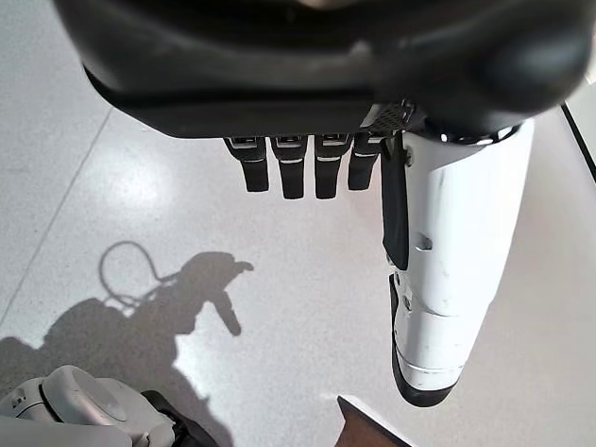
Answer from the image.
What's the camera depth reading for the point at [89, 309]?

In this image, the depth of the point at [89, 309] is roughly 0.522 meters.

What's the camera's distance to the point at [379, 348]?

Looking through the camera, the point at [379, 348] is about 0.653 meters away.

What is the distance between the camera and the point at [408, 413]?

From the viewpoint of this photo, the point at [408, 413] is 0.630 meters away.

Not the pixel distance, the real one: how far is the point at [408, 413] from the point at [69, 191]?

The 3D distance between the point at [408, 413] and the point at [69, 191] comes to 0.782 meters.

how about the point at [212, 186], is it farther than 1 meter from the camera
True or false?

False.

